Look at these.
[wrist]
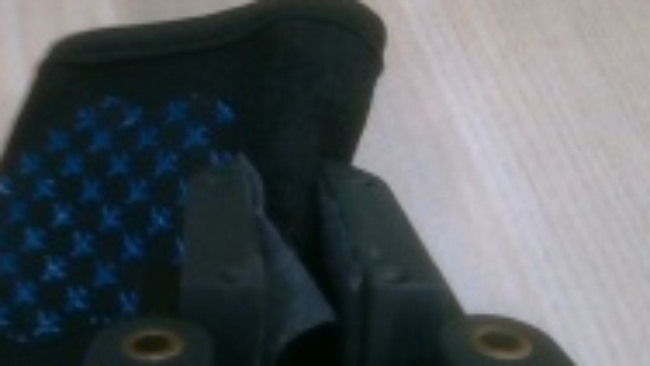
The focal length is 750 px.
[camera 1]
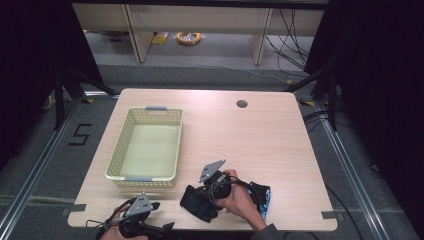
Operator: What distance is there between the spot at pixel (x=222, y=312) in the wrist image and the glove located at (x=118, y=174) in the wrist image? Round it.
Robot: 0.04 m
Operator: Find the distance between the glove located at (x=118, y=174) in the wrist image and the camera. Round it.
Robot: 0.10 m
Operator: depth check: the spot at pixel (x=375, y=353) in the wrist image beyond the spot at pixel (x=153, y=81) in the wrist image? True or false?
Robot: false
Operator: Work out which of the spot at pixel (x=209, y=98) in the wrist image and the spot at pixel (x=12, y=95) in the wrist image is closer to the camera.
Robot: the spot at pixel (x=209, y=98) in the wrist image
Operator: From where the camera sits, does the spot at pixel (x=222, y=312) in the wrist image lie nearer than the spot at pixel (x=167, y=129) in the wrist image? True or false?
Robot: true
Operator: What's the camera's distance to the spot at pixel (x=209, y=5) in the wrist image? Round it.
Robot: 0.16 m
